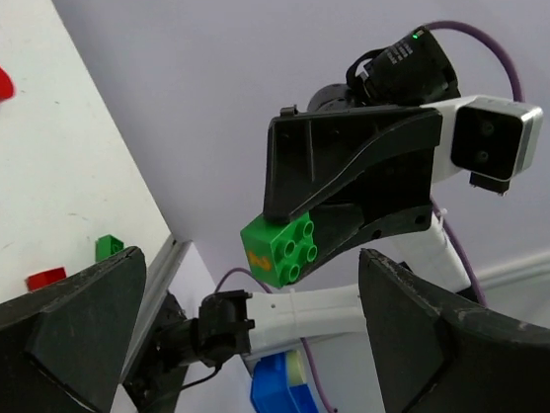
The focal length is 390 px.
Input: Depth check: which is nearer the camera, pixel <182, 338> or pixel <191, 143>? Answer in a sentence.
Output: Pixel <182, 338> is nearer.
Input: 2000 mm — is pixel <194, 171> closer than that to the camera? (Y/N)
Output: Y
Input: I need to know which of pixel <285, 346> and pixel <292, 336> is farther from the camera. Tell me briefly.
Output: Pixel <285, 346>, by depth.
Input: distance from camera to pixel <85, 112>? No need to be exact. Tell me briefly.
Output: Close to 590 mm.
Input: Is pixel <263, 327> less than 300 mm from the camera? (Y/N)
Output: N
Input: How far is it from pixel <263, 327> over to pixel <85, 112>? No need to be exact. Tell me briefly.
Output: Around 421 mm, point to point.
